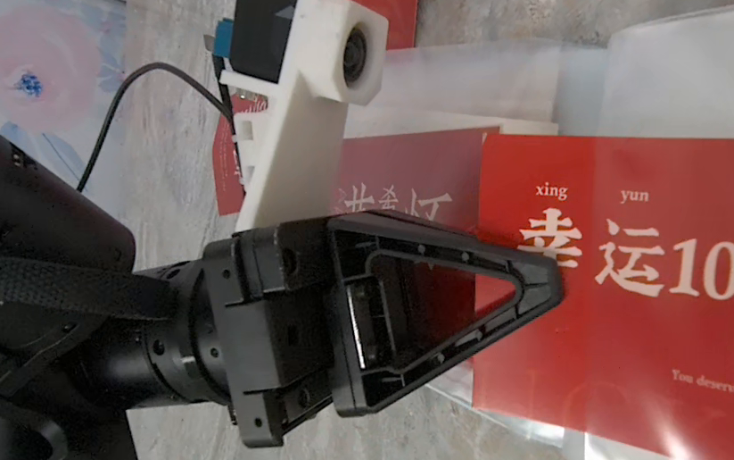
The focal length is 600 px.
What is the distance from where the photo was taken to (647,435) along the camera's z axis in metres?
0.18

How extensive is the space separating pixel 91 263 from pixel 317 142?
0.09 m

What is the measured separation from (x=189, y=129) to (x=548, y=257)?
0.48 m

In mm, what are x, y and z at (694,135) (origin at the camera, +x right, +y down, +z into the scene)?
(106, -29, 180)

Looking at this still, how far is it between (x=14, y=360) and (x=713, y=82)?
0.826ft

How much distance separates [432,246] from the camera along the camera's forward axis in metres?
0.21

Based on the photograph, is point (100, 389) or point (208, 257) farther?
point (100, 389)

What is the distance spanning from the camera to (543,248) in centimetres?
21.6

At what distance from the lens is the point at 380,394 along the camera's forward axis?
0.21 meters

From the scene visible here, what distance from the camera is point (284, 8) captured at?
0.22 meters

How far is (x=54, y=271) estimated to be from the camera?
223 mm

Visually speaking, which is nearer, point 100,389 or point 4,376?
point 4,376

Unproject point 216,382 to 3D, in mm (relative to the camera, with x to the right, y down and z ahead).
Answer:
(-55, 56, 243)

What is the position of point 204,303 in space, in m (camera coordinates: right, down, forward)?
(-0.057, 0.026, 0.238)

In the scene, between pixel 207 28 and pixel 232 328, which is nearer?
pixel 232 328

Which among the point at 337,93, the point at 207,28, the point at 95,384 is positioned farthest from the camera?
the point at 207,28

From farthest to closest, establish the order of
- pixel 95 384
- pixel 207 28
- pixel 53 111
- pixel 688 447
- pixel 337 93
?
pixel 53 111 > pixel 207 28 > pixel 95 384 > pixel 337 93 > pixel 688 447

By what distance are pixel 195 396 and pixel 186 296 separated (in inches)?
1.55

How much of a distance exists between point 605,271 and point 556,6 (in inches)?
4.81

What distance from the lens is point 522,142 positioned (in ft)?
0.75

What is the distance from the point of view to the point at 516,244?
22.6 centimetres

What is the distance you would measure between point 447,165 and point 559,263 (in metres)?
0.08

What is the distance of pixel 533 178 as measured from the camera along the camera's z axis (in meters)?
0.22
